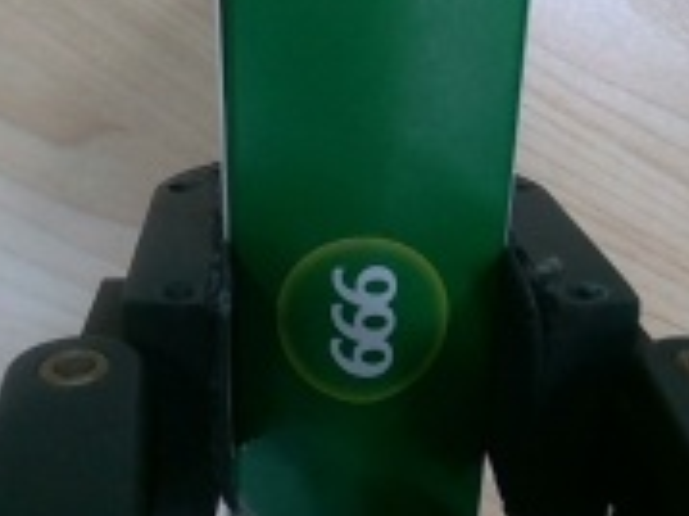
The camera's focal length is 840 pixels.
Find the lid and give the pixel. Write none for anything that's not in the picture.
none
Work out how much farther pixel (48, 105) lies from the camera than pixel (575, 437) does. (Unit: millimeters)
127 mm
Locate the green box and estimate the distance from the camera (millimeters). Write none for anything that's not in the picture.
(379, 17), 76 mm
